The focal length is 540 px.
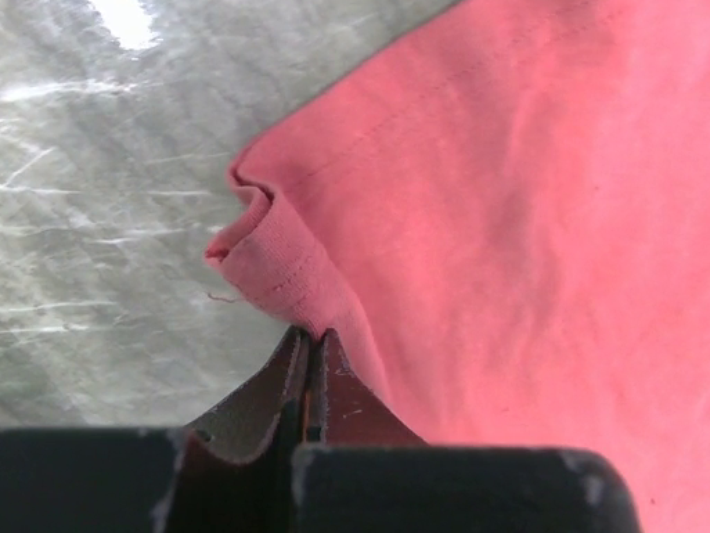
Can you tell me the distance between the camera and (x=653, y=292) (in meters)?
0.197

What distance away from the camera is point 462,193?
164mm

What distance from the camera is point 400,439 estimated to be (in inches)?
3.21

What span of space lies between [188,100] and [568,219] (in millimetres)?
120

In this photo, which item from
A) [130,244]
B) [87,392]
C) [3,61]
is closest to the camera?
[3,61]

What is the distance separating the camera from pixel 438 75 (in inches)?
5.71

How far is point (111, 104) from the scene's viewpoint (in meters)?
0.137

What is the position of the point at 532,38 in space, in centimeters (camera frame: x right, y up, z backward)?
(4.6, 6.0, -14.3)

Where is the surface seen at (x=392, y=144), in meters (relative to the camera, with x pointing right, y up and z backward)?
(0.010, 0.034, -0.153)

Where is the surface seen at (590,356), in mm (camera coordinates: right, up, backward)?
(89, -34, -208)

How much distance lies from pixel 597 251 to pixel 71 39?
0.548 ft

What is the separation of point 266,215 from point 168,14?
5.4 centimetres

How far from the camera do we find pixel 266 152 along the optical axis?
14.8cm

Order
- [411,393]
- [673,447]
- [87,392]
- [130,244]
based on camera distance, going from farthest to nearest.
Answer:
[673,447] → [411,393] → [87,392] → [130,244]

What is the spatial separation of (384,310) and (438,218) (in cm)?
3.6

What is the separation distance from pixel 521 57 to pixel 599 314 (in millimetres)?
100

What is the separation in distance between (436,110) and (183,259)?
0.281ft

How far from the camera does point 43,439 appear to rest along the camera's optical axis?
3.3 cm

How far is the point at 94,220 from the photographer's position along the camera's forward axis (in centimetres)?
15.2

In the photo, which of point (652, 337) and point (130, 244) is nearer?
point (130, 244)

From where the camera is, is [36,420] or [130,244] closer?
[130,244]

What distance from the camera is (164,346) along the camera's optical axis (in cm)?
17.7
